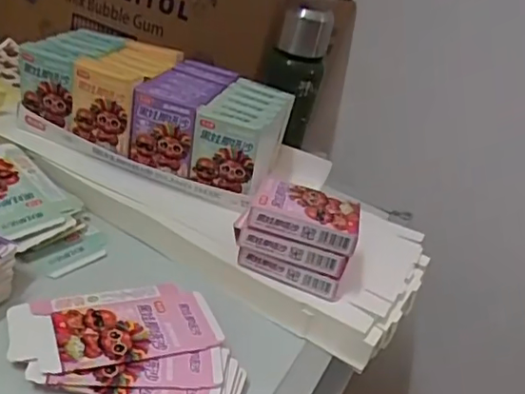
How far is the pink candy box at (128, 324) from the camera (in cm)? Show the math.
Opposite edges: (6, 354), (217, 321)
Actual size: about 15.9 cm
Size in the image = sqrt((217 - 6)^2 + (354 - 321)^2) = 214 px
Focal length: about 590 px
Depth = focal length * actual size / size in the image = 590 * 15.9 / 214 = 43.8 cm
